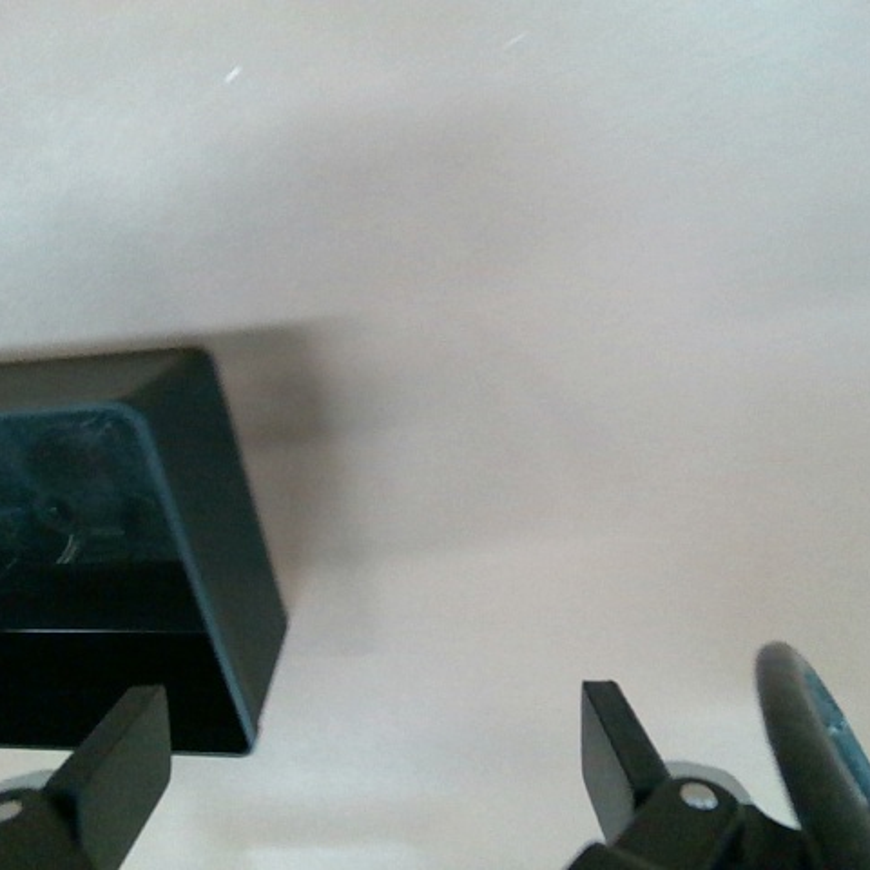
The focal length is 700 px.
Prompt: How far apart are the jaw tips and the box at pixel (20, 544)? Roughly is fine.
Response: 42 centimeters

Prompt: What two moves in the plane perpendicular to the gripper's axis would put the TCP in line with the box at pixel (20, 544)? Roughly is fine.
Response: left by 27 centimeters; down by 5 centimeters

